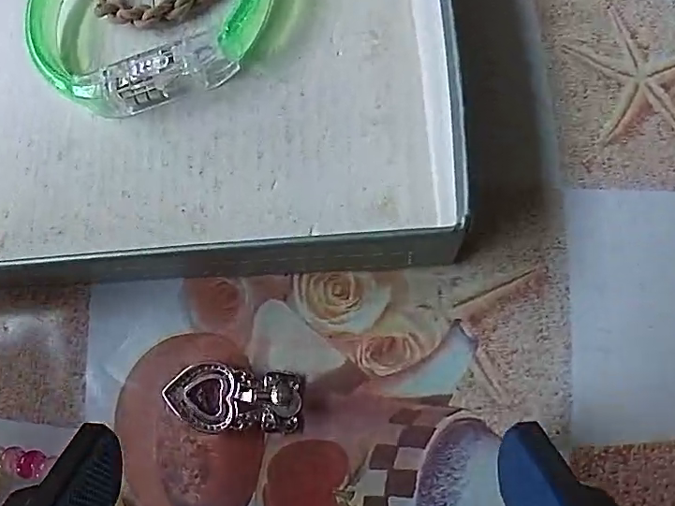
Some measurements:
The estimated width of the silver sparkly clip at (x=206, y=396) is 15 millimetres.
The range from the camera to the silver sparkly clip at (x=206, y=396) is 138 millimetres.
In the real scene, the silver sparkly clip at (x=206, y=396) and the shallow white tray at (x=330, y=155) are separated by 68 millimetres, point to point.
